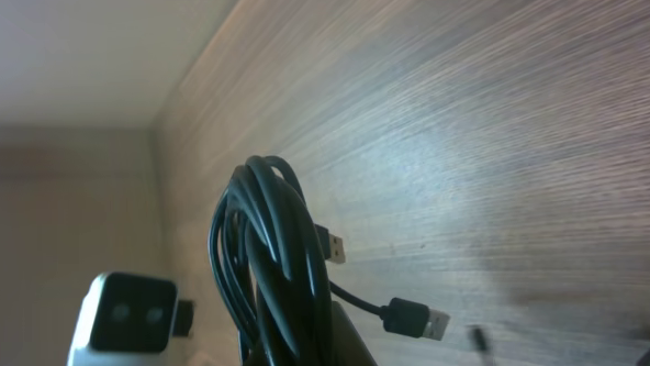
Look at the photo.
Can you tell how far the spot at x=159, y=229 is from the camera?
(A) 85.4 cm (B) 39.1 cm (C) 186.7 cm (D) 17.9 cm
(A) 85.4 cm
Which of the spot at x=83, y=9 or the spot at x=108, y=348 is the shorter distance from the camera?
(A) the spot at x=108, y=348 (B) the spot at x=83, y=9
(A) the spot at x=108, y=348
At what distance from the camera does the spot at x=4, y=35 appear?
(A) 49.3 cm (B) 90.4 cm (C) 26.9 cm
(A) 49.3 cm
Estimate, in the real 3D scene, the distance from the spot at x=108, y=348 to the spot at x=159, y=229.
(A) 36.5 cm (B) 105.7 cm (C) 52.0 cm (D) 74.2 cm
(D) 74.2 cm
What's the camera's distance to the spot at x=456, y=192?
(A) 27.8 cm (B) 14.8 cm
(A) 27.8 cm
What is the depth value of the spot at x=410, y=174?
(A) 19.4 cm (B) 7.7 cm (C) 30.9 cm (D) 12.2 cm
(C) 30.9 cm
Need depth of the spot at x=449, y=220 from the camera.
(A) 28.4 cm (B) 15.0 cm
(A) 28.4 cm
